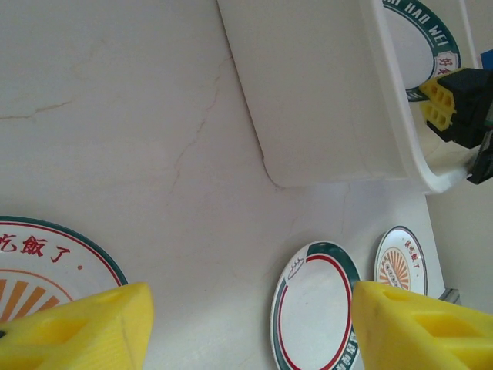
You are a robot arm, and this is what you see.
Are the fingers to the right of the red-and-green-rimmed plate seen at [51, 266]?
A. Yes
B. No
A
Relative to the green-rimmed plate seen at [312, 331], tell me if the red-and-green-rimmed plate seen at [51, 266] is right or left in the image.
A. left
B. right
A
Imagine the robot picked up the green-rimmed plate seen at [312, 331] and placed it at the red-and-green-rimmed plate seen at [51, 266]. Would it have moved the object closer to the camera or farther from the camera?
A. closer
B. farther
A
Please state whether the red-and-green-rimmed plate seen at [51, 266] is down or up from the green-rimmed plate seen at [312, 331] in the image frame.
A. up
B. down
A
